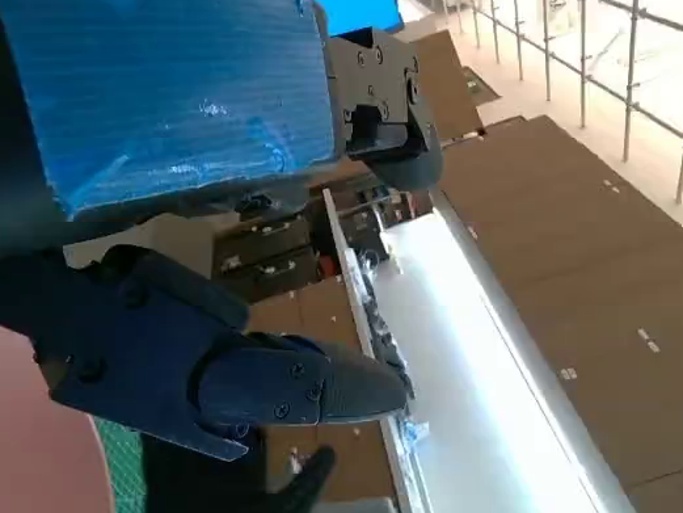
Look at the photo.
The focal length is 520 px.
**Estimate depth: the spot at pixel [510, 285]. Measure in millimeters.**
2279 millimeters

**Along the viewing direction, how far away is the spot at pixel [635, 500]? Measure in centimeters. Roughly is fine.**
152 centimeters

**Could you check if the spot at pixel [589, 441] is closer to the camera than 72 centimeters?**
No

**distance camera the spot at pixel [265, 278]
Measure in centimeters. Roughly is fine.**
293 centimeters

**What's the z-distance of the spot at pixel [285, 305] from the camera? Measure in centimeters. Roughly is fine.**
265 centimeters

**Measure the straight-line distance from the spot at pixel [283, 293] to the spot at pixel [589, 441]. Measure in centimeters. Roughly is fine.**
160 centimeters

